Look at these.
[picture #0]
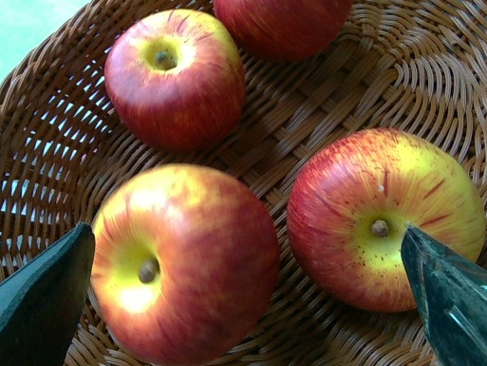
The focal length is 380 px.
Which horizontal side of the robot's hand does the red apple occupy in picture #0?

Right

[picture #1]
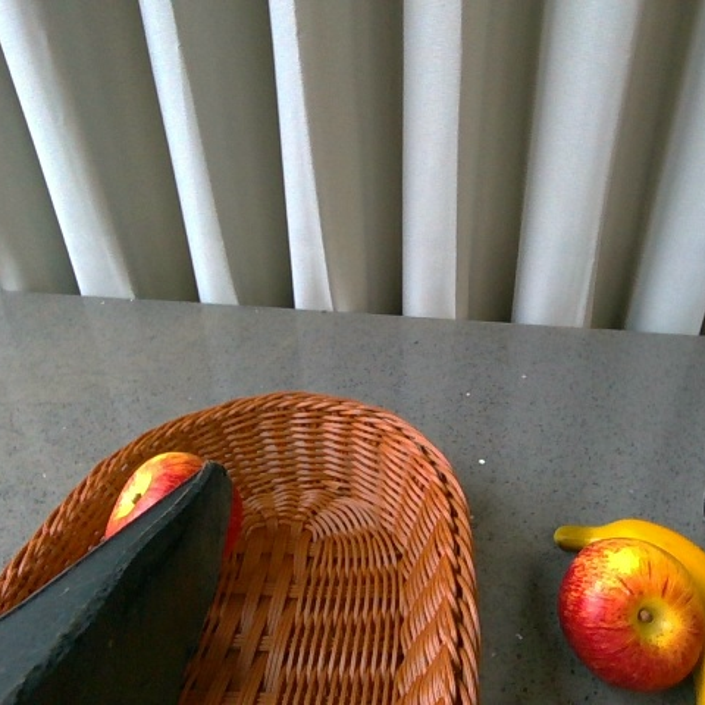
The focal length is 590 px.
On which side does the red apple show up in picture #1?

Right

